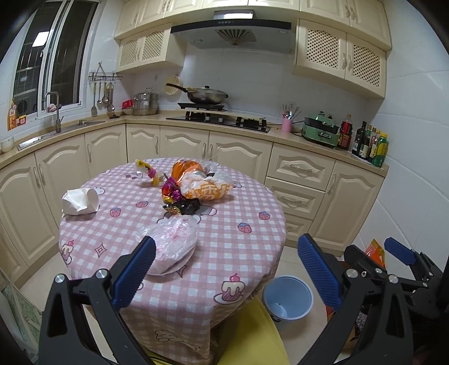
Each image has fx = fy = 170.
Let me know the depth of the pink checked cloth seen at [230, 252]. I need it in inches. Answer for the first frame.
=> 10.6 inches.
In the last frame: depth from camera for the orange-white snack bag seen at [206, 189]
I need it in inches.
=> 14.4 inches.
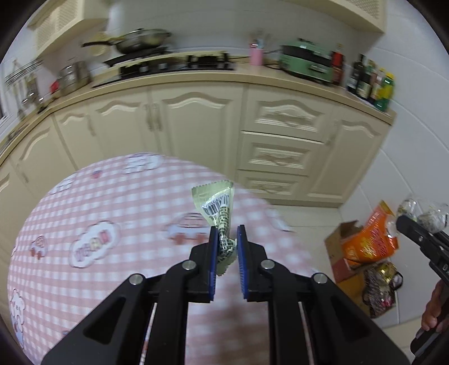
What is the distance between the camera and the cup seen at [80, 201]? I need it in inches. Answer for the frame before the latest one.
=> 10.8 inches.
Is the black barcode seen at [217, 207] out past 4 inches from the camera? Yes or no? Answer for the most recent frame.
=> Yes.
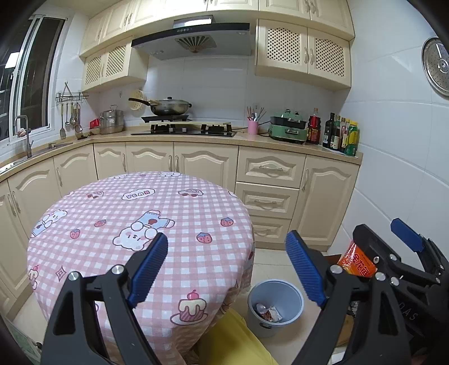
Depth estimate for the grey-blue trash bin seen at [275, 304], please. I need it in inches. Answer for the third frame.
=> 28.5 inches.
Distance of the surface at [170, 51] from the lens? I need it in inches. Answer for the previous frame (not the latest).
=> 33.5 inches.
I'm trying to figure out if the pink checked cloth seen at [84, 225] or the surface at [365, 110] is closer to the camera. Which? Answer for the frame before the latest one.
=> The pink checked cloth seen at [84, 225].
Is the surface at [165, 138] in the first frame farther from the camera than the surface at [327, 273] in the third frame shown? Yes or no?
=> Yes.
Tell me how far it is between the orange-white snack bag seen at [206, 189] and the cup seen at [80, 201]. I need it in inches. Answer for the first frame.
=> 11.4 inches.
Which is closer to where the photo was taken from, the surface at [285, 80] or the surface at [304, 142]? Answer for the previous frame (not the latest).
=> The surface at [285, 80].
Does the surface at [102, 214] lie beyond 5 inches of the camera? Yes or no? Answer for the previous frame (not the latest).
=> Yes.
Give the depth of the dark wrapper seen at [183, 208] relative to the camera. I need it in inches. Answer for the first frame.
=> 13.5 inches.
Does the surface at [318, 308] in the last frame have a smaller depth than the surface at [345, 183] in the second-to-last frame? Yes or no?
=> Yes.
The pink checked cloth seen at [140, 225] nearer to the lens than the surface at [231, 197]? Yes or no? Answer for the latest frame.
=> Yes.
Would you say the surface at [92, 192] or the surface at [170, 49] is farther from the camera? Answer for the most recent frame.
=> The surface at [170, 49].
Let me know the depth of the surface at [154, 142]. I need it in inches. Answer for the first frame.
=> 47.8 inches.
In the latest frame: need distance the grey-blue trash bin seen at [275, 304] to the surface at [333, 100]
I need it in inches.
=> 64.7 inches.
